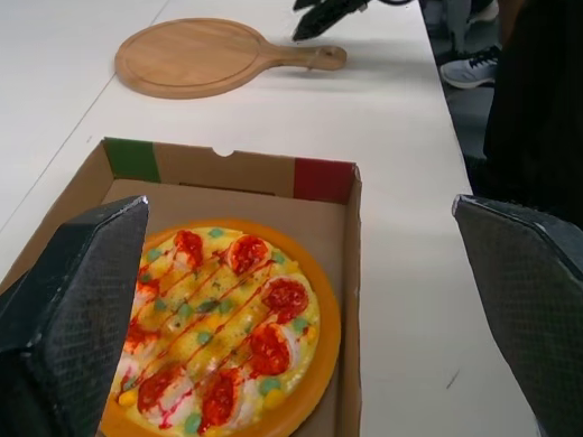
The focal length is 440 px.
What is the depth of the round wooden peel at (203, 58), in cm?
53.8
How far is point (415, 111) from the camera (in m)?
0.468
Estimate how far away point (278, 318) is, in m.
0.274
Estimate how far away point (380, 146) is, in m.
0.426
